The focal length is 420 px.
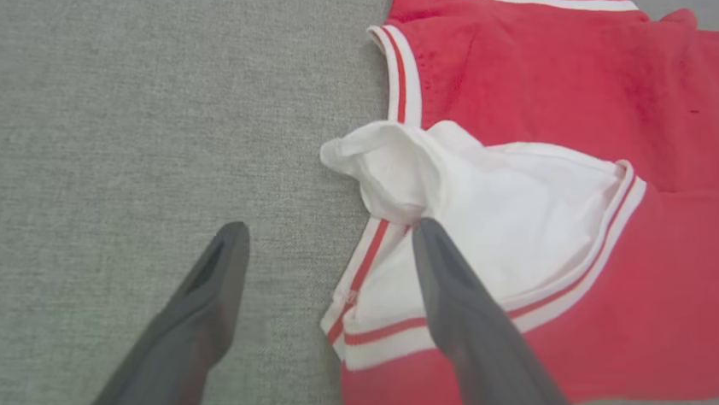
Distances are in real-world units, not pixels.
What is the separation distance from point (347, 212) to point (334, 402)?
7.4 centimetres

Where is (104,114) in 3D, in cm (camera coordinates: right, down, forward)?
(-10.9, -3.8, 17.6)

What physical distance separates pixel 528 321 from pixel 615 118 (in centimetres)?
14.8

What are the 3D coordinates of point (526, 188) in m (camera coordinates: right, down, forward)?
(0.065, -0.006, 0.165)

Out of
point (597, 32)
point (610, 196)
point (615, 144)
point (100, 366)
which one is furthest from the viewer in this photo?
point (597, 32)

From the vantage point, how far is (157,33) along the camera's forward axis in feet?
0.663

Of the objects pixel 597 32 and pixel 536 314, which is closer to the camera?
pixel 536 314

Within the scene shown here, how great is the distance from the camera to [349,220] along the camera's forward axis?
0.584ft

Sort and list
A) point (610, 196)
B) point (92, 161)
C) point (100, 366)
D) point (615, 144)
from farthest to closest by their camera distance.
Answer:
point (615, 144) > point (610, 196) > point (92, 161) > point (100, 366)

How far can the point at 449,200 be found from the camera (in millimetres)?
150

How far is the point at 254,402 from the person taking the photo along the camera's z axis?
0.142 m

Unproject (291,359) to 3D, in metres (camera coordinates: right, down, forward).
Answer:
(-0.025, 0.056, 0.151)

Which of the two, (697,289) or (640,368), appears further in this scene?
(697,289)

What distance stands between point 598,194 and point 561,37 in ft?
0.385

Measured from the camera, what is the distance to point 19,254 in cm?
14.5

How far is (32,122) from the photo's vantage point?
0.551 feet

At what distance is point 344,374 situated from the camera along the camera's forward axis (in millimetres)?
141

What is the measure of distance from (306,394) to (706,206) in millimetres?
222

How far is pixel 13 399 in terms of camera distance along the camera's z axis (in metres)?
0.127

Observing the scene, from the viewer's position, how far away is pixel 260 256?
0.163m

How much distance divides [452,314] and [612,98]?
0.219 metres

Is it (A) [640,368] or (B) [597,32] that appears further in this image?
(B) [597,32]

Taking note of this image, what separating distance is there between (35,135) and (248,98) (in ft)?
0.288
